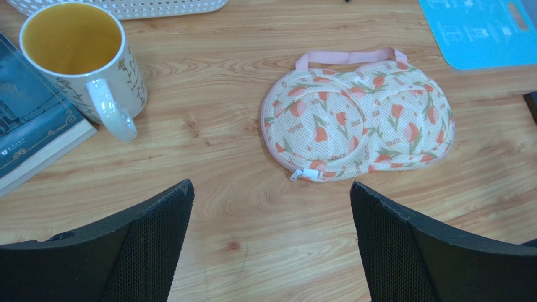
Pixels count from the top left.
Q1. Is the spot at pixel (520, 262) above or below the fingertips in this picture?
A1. below

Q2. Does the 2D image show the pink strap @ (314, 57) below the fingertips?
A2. no

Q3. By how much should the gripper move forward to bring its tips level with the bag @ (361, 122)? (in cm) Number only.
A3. 21.5

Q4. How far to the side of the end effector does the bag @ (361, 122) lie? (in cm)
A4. 13.1 right

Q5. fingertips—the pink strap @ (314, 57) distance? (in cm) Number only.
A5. 36.5

